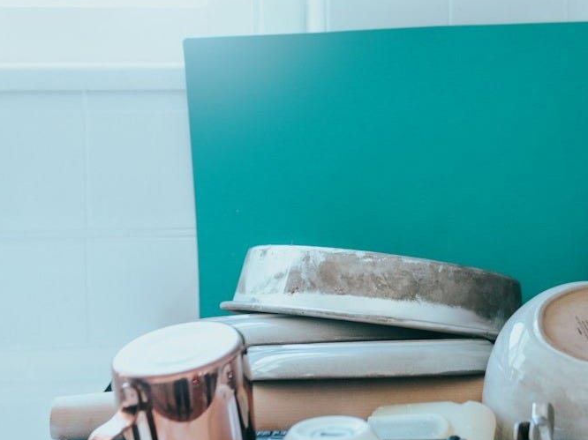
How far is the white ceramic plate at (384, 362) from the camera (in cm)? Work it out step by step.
Opposite edges: (248, 364), (489, 356)
True size ≈ 20.5 cm
Size in pixels = √((489 − 248)² + (364 − 356)²) = 241 px
Focal length ≈ 960 px
Distance from the camera = focal length × true size ÷ size in pixels = 960 × 20.5 ÷ 241 = 81.7 cm
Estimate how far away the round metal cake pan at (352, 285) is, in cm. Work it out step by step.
Opposite edges: (239, 275), (521, 304)
True size ≈ 25.2 cm
Size in pixels = √((521 − 239)² + (304 − 275)²) = 283 px
Distance from the camera = focal length × true size ÷ size in pixels = 960 × 25.2 ÷ 283 = 85.5 cm
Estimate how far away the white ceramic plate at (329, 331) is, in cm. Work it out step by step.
Opposite edges: (202, 320), (429, 337)
True size ≈ 20.8 cm
Size in pixels = √((429 − 202)² + (337 − 320)²) = 228 px
Distance from the camera = focal length × true size ÷ size in pixels = 960 × 20.8 ÷ 228 = 87.6 cm
